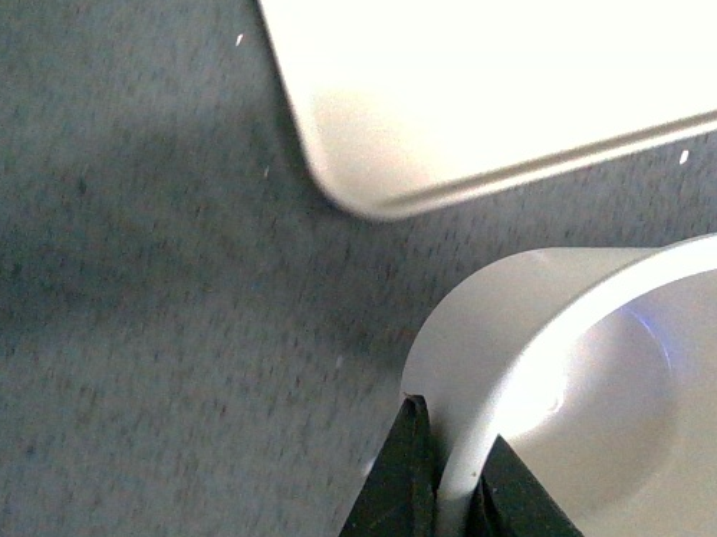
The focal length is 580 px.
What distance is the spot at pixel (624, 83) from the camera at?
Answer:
~25.9 cm
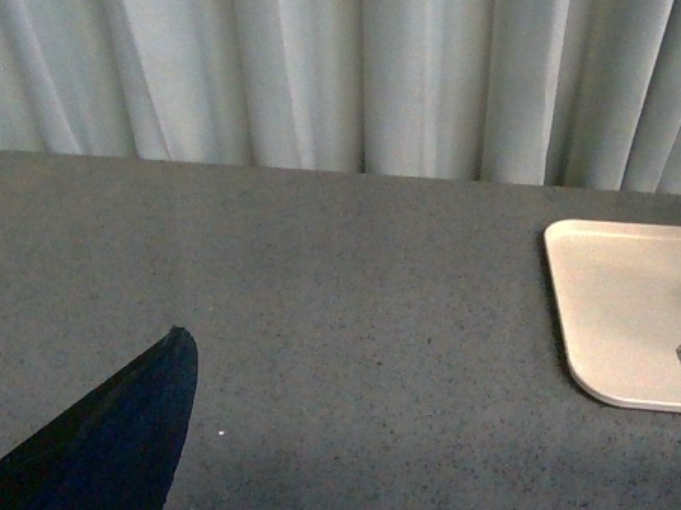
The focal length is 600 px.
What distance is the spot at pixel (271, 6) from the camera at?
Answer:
~57.6 cm
